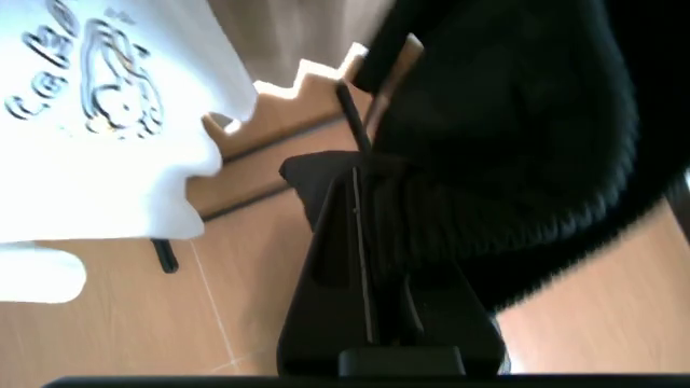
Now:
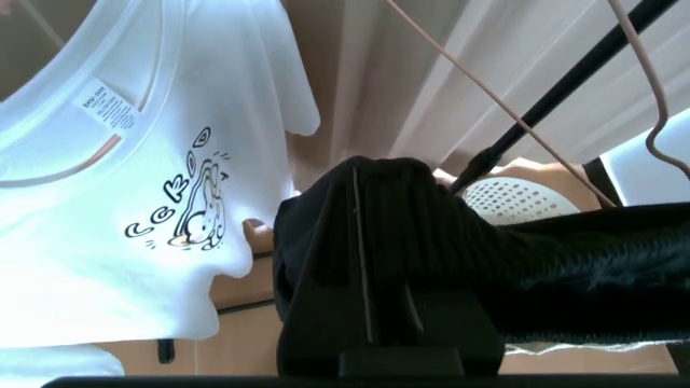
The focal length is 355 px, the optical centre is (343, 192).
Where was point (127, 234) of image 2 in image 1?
[14, 114]
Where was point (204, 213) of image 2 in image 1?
[118, 89]
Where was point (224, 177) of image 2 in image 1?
[144, 53]
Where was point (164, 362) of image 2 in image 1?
[168, 271]
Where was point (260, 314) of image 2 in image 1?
[254, 211]
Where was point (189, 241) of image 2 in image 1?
[114, 126]
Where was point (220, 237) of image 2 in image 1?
[159, 123]
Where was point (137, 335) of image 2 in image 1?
[93, 233]
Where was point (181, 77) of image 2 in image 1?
out of view
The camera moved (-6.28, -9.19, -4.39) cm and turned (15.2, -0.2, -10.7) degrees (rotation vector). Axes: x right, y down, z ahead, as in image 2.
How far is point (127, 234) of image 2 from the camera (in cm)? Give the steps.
Match in image 1: (14, 114)
Lens distortion: small
With the camera's turn undone = (14, 114) rotated by (-15.2, 0.2, 10.7) degrees = (41, 152)
Parallax in x = 41 - 127 = -86 px
Pixels from centre = 41 - 343 = -302 px
Depth = (focal length × move right - pixels from centre × move ahead) / parallax = (355 × (-6.28) - (-302) × (-4.39)) / (-86) = (-2229.4 - 1325.78) / (-86) = -3555.18 / (-86) = 41.3 cm
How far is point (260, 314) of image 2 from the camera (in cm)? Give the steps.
Match in image 1: (254, 211)
Lens distortion: small
With the camera's turn undone = (254, 211) rotated by (-15.2, 0.2, 10.7) degrees = (240, 290)
Parallax in y = 290 - 314 = -24 px
Pixels from centre = 290 - 192 = 98 px
Depth = (focal length × move down - pixels from centre × move ahead) / parallax = (355 × (-9.19) - 98 × (-4.39)) / (-24) = (-3262.45 - (-430.22)) / (-24) = -2832.23 / (-24) = 118.0 cm
